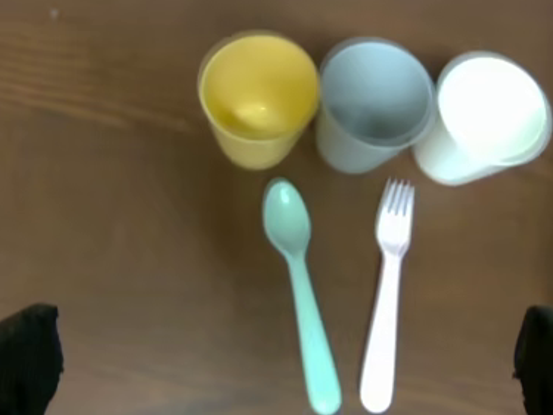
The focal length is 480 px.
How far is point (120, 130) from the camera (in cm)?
37.3
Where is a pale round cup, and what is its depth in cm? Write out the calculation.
Pixel: (493, 118)
Edge pixels: (436, 106), (544, 146)
Span in pixels = √((544 - 436)² + (146 - 106)²) = 115 px
Physical span ≈ 7.5 cm
Depth = focal length · physical span / span in pixels = 480 · 7.5 / 115 = 31.3 cm
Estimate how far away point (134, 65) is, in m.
0.394
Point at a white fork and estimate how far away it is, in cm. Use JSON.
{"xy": [394, 213], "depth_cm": 36.8}
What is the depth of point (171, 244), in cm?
34.7
